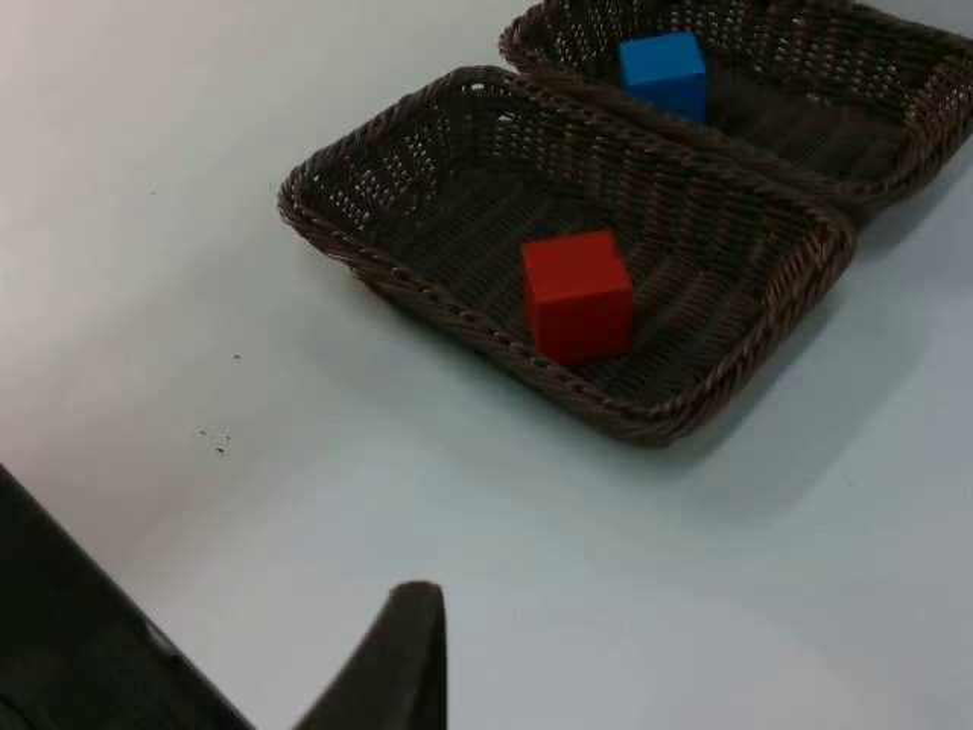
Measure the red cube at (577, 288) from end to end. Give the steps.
Physical size ≈ 6.8 cm
Edge pixels: (569, 235), (588, 359)
Apparent size = √((588 − 569)² + (359 − 235)²) = 125 px
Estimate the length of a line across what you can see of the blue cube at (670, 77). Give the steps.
Physical size ≈ 5.3 cm
Edge pixels: (622, 77), (706, 77)
Apparent size = 706 − 622 = 84 px
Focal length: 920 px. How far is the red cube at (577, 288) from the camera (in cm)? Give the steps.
Distance = focal length × physical size / apparent size = 920 × 6.8 / 125 = 50.0 cm
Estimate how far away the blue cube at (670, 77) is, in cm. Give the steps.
Distance = focal length × physical size / apparent size = 920 × 5.3 / 84 = 58.0 cm
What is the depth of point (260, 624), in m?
0.43
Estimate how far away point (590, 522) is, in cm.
45.8
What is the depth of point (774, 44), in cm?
67.1
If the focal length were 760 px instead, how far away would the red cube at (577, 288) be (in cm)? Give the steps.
Distance = focal length × physical size / apparent size = 760 × 6.8 / 125 = 41.3 cm
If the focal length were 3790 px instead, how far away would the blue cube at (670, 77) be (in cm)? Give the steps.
Distance = focal length × physical size / apparent size = 3790 × 5.3 / 84 = 239.1 cm
